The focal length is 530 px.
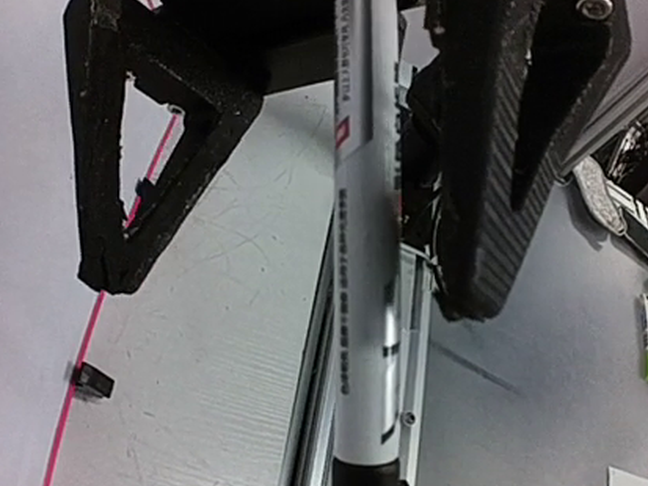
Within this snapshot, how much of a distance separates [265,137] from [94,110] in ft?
1.419

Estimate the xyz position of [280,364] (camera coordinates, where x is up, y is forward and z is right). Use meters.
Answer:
(-0.096, 0.415, -0.035)

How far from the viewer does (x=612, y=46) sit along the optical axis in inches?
3.54

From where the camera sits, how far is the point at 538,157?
84mm

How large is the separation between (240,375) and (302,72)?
0.969 feet

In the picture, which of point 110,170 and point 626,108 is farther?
point 626,108

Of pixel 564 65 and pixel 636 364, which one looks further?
pixel 636 364

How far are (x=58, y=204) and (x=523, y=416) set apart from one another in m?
0.448

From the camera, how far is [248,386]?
0.393 m

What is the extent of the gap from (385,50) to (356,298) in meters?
0.038

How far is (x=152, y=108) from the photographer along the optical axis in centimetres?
43.1

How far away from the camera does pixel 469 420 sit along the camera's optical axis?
0.453 m

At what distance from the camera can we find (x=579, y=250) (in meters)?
0.681

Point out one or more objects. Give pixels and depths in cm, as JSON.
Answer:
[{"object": "marker", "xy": [360, 215], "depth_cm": 7.9}]

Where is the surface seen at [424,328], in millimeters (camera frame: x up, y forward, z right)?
(-79, 482, 92)

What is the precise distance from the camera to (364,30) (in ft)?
0.253

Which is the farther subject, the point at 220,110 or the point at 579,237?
the point at 579,237

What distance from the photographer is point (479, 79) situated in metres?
0.065
